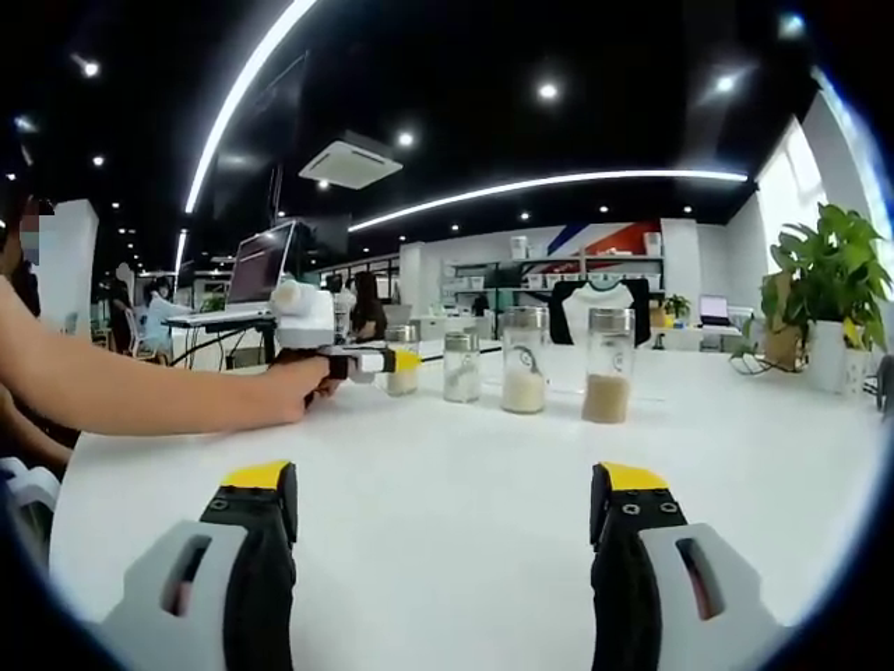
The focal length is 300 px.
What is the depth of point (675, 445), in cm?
19.6
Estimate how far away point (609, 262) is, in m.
4.301
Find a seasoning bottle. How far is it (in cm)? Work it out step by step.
Position in the image: (525, 325)
Opposite edges: (505, 359), (543, 360)
Span in pixels = sqrt((543 - 505)^2 + (360 - 359)^2) = 38 px
Real span ≈ 4.3 cm
Depth = focal length * real span / span in pixels = 300 * 4.3 / 38 = 33.9 cm
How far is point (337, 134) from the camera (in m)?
2.521
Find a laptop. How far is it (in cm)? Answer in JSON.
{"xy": [259, 264], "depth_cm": 70.3}
